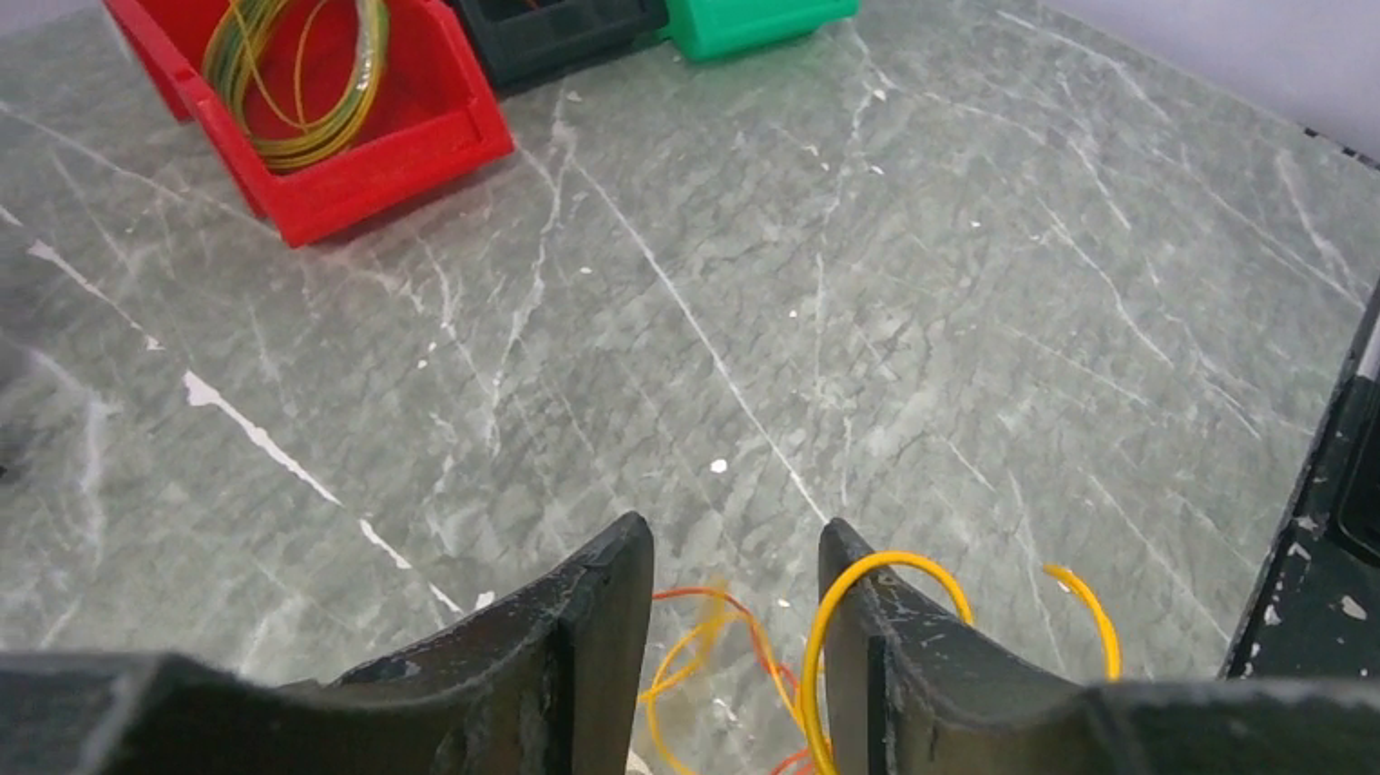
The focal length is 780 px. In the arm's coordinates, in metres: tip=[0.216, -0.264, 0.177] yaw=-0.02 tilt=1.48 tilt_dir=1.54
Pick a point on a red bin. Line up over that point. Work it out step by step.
Red bin: at (433, 134)
Where the gripper would land: (693, 738)
Error right in the image ≈ -0.147 m
Error up in the image ≈ 0.264 m
Image right, in the arm's axes = (cos(yaw), sin(yaw)) = (cos(-0.02), sin(-0.02)) = (1.000, -0.020)
Image up, in the arm's axes = (-sin(yaw), cos(yaw)) = (0.020, 1.000)
Move = error right × image right + error up × image up = -0.147 × (1.000, -0.020) + 0.264 × (0.020, 1.000) = (-0.142, 0.267) m
New position = tip + move = (0.216, -0.264) + (-0.142, 0.267) = (0.074, 0.003) m
Distance to move = √((-0.142)² + 0.267²) = 0.302 m
Lined up before moving (within 0.02 m)? 0.302 ≥ 0.02, so no
